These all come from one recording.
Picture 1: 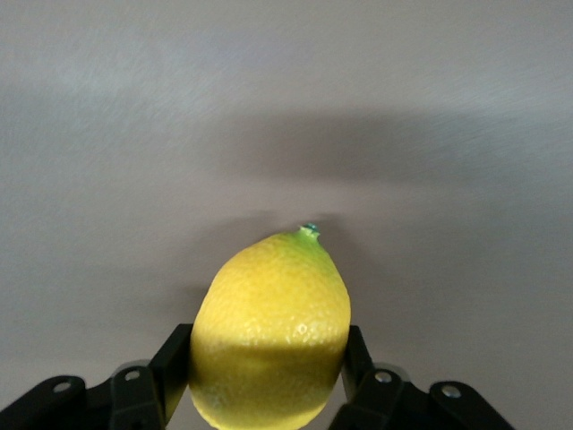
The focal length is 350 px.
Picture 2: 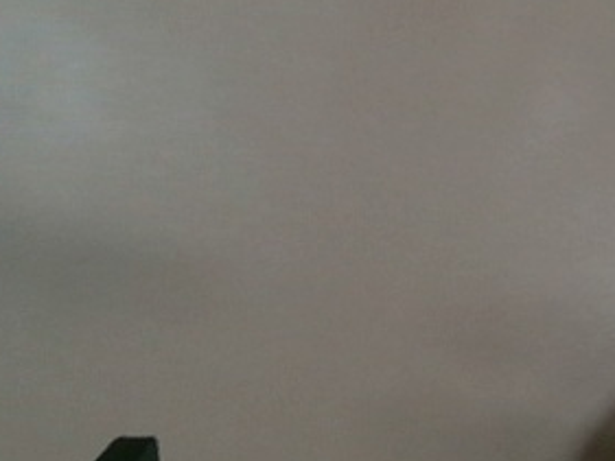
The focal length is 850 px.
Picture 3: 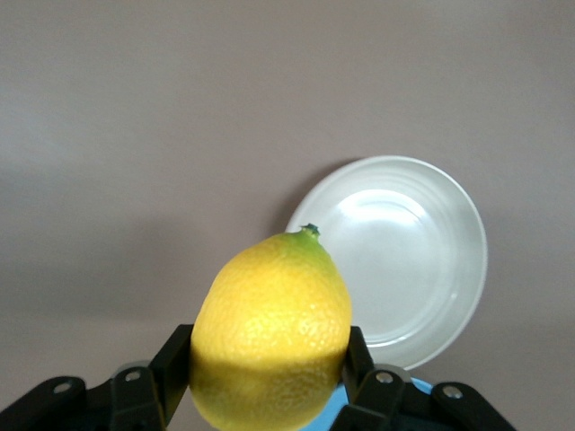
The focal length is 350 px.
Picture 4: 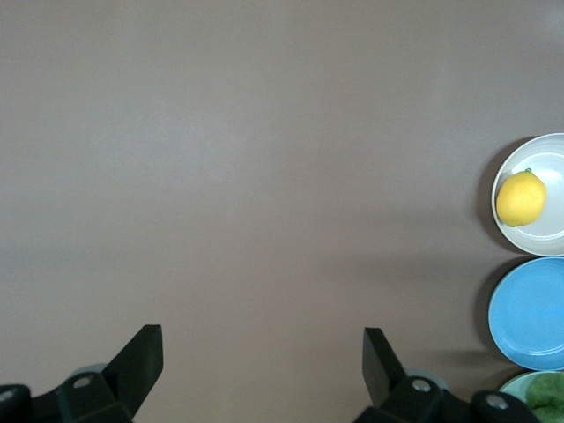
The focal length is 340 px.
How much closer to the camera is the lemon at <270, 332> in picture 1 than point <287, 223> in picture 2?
29.6 cm

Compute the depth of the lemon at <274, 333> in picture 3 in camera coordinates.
12.4 cm

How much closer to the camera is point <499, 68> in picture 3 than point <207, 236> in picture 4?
26.5 cm

